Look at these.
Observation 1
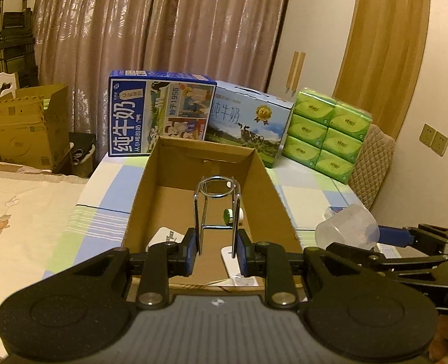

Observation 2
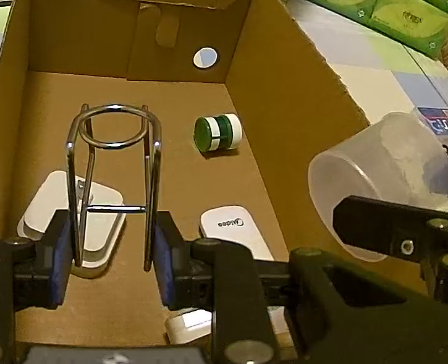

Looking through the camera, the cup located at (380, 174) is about eighteen centimetres away.
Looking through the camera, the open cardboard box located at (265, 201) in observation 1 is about forty-one centimetres away.
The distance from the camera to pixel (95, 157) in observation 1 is one hundred fifty-six centimetres.
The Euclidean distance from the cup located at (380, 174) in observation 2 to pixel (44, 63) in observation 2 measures thirty-five centimetres.
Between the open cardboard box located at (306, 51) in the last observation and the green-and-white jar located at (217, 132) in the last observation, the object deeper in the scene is the green-and-white jar.
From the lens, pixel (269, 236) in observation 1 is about thirty-six centimetres away.
